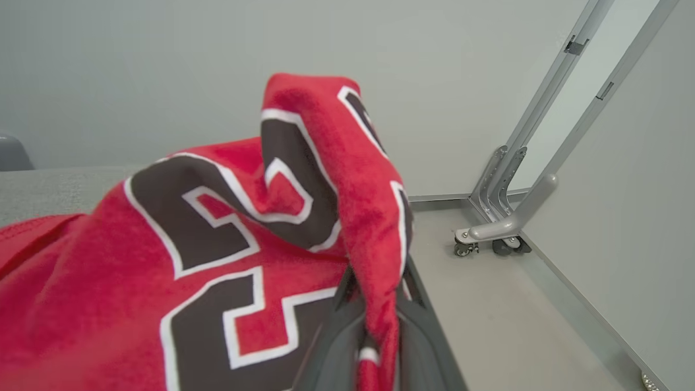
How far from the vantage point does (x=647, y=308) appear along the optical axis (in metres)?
0.473

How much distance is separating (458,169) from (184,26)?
0.623 meters

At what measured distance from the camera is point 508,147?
0.788 metres

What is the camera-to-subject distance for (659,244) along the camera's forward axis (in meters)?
0.448

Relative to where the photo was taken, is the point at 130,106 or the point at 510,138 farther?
the point at 510,138

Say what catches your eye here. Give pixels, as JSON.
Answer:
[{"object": "red jersey", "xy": [119, 310]}]

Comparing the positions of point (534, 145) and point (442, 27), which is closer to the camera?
point (442, 27)

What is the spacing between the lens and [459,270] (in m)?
0.694

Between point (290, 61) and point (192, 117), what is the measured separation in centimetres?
18.1

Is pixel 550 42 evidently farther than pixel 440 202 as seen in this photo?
No

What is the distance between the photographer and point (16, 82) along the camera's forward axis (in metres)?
0.465

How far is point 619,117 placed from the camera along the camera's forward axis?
48.1 cm

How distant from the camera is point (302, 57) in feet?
1.805

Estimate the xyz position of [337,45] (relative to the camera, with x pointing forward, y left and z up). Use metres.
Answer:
(0.553, 0.016, 0.240)

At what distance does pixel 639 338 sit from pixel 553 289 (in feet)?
0.684

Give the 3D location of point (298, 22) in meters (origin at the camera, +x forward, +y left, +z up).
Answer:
(0.518, 0.072, 0.255)

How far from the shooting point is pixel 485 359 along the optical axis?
1.764 feet

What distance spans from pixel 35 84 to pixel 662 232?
0.922 m
